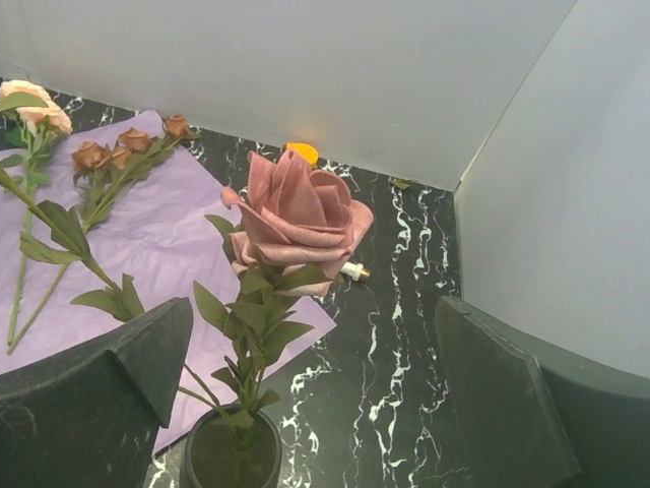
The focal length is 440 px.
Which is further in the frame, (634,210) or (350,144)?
(350,144)

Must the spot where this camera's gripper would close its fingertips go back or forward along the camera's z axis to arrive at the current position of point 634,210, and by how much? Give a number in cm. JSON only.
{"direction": "forward", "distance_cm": 23.8}

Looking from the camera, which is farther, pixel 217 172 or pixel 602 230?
pixel 217 172

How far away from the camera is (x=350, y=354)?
618mm

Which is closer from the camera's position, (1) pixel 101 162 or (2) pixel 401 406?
(2) pixel 401 406

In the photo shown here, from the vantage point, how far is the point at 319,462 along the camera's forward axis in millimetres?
525

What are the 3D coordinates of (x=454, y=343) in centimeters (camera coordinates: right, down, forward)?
(3.8, 2.9, 12.8)

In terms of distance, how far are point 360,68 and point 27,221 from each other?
1.793 feet

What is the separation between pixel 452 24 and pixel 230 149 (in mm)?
420

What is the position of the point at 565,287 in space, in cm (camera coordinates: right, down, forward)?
(25.0, 4.5, 45.9)

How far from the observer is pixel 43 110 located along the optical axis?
27.13 inches

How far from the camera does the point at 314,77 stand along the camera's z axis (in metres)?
0.73

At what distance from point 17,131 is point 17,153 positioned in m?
0.06

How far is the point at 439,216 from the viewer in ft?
2.71

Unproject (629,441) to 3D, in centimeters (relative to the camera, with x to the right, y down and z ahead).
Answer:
(4.0, 2.6, 5.7)

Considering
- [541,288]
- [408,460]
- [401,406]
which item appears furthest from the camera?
[401,406]

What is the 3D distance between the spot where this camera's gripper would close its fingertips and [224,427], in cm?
22.4

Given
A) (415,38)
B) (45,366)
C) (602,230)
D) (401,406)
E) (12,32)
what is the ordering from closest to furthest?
1. (45,366)
2. (602,230)
3. (401,406)
4. (415,38)
5. (12,32)

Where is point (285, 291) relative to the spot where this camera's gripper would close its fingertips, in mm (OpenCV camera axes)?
(-14, 1, 51)

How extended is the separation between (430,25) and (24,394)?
703mm

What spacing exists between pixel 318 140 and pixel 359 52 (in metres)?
0.18

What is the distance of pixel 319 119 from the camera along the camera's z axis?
2.588 feet

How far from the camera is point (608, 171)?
43.5cm

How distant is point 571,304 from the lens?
1.451 ft

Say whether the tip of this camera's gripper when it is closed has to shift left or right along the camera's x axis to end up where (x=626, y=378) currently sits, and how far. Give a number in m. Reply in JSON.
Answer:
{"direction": "right", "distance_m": 0.057}

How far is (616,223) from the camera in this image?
15.98 inches

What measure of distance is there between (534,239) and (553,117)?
0.17 metres
